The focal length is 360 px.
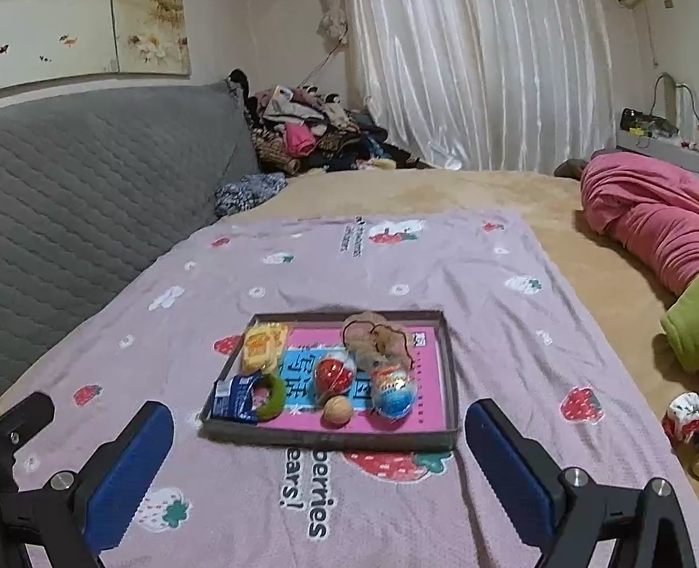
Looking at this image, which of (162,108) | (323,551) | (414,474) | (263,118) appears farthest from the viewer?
(263,118)

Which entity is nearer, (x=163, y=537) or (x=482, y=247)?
(x=163, y=537)

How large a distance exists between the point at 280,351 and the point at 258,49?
2760mm

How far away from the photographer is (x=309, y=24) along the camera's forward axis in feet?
7.249

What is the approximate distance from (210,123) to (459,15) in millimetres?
1984

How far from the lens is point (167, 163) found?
3.511ft

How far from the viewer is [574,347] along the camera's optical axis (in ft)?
1.470

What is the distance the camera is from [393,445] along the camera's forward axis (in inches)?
13.88

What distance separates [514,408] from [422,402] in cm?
11.6

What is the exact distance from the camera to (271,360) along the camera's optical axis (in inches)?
18.04

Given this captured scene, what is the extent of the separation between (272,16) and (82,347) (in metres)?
2.813

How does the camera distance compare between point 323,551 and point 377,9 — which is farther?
point 377,9

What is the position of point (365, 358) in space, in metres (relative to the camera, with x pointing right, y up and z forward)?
(0.022, -0.096, 0.449)

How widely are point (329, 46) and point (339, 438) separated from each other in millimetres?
2779

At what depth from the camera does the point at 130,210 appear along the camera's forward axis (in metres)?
0.889

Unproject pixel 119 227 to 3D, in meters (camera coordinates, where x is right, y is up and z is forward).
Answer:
(-0.642, 0.168, 0.837)

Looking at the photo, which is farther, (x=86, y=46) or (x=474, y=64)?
(x=474, y=64)

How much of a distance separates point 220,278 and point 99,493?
0.728 meters

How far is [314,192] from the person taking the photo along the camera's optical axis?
4.596 feet

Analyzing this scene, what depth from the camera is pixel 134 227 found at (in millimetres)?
895

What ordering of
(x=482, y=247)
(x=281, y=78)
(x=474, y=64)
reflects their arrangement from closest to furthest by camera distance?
1. (x=482, y=247)
2. (x=474, y=64)
3. (x=281, y=78)

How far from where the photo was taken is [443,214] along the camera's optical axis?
97.7 centimetres

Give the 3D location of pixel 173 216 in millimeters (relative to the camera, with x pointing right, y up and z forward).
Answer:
(-590, 236, 1075)
